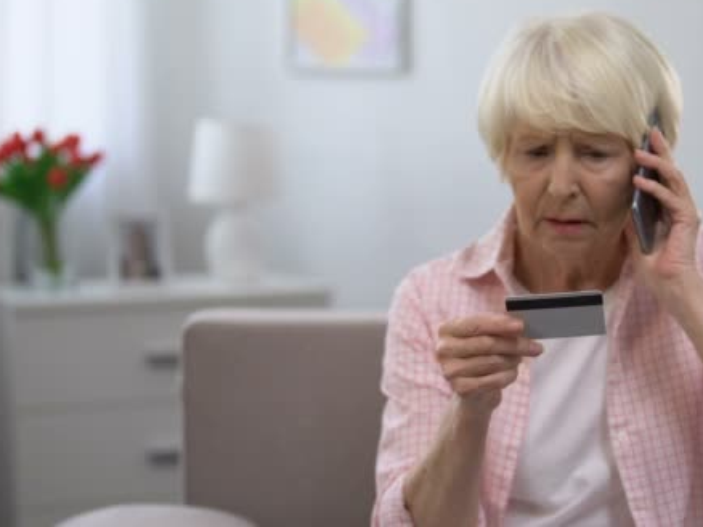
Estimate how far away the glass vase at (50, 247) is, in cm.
290.8
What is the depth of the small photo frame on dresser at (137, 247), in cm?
307.6
